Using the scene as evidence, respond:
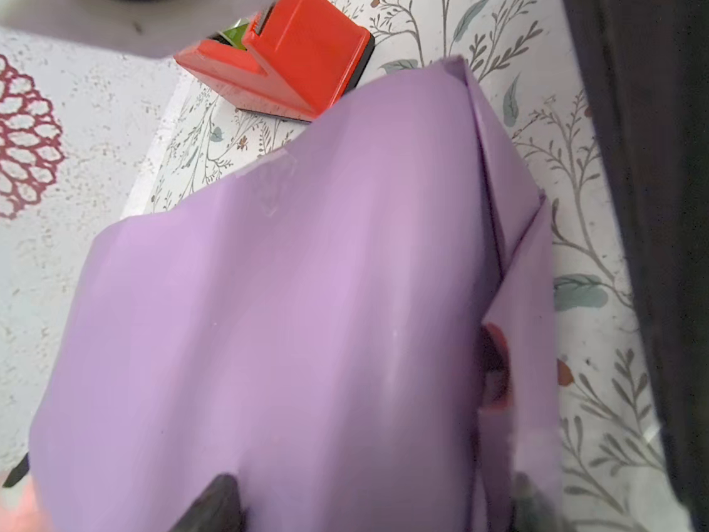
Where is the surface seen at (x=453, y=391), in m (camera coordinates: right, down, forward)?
(0.019, 0.022, 0.079)

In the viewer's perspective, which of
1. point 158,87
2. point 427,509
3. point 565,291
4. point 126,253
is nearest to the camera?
point 427,509

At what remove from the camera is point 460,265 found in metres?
0.085

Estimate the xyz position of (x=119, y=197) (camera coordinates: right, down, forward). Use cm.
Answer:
(-27.7, -7.6, 51.5)

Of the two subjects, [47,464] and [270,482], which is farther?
[47,464]

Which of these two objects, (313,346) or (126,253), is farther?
(126,253)

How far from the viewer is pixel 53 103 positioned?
18.66 inches

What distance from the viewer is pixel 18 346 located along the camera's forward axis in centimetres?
44.9

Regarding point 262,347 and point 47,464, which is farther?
point 47,464

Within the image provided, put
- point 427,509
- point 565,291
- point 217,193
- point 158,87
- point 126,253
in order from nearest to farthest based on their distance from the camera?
point 427,509 < point 565,291 < point 217,193 < point 126,253 < point 158,87

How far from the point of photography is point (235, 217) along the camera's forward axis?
0.145 meters

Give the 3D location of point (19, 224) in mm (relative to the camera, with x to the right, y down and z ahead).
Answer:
(-345, -40, 452)

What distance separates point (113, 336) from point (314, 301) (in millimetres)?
117

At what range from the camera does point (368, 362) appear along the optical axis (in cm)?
7.8

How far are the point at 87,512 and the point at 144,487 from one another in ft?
0.127

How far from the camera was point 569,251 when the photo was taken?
0.139 metres

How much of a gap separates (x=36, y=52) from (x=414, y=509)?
58.3cm

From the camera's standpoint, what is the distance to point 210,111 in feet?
1.418

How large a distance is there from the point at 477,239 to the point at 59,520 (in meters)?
0.176

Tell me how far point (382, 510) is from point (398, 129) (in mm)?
71

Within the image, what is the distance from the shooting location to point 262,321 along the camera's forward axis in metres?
0.112

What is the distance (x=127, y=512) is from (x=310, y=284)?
0.091m

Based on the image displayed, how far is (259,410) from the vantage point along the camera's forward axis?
0.101m
